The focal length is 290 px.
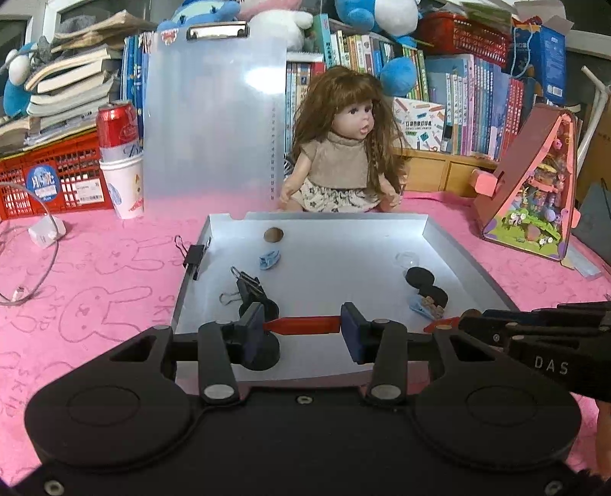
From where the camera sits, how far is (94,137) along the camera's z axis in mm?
353

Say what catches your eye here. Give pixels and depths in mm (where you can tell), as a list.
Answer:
- clipboard (214, 115): 381 mm
- red clip (303, 325)
- white tray (451, 244): 325 mm

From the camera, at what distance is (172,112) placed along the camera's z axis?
1.216ft

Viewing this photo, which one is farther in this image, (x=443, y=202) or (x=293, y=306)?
(x=443, y=202)

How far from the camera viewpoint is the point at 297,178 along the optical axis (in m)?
0.417

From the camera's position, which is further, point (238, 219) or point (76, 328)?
point (238, 219)

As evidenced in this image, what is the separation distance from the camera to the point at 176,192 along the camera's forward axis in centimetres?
39.7

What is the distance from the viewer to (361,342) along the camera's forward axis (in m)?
0.100

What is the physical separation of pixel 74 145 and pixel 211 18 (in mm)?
324

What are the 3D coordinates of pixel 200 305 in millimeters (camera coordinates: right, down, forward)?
(-94, 58, 241)

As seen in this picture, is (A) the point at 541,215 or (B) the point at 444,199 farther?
(B) the point at 444,199

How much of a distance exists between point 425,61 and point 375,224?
1.506 feet

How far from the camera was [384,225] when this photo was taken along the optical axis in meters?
0.371

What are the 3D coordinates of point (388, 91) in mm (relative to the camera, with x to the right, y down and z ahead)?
(152, -272, 452)

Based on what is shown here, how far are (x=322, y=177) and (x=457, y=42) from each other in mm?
438

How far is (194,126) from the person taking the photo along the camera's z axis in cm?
38.1

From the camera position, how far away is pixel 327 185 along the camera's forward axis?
43.1 centimetres

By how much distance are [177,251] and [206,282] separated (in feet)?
0.274
